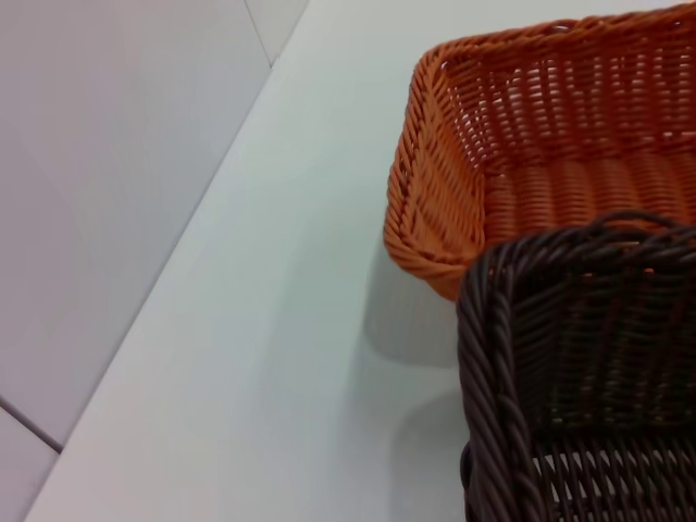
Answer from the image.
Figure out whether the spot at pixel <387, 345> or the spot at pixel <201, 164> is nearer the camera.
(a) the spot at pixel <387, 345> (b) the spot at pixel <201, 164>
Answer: a
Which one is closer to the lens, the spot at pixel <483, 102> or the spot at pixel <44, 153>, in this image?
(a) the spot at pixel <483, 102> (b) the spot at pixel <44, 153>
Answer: b
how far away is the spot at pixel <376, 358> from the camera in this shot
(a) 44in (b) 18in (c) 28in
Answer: b
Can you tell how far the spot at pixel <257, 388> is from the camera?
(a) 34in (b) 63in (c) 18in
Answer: c
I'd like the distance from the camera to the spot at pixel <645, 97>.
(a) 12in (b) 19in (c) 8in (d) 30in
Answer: b
